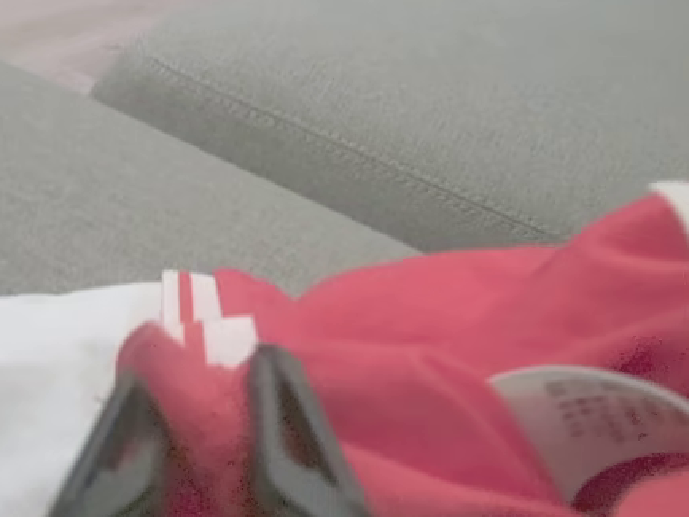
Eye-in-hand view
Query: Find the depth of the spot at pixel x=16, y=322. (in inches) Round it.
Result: 7in
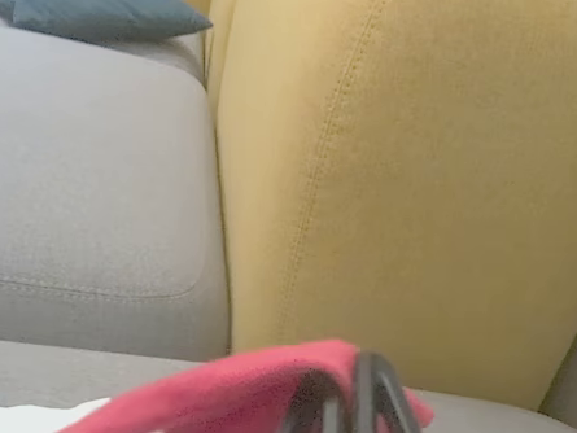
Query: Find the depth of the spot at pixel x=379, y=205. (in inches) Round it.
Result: 19in
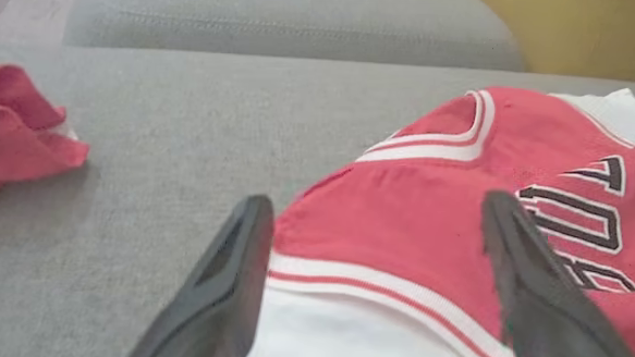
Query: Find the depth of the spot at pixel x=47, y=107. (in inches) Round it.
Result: 10in
